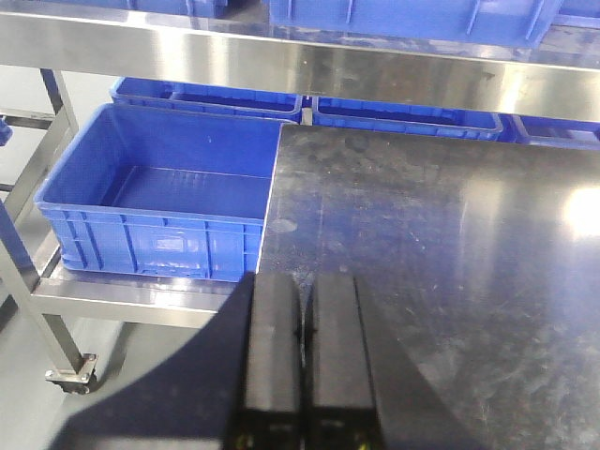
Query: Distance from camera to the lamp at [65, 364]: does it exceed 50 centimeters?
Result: I can't answer that: there isn't a lamp in the photo.
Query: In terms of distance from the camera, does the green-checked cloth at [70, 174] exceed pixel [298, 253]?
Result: I can't answer that: there isn't a green-checked cloth in the photo.
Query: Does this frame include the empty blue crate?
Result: yes
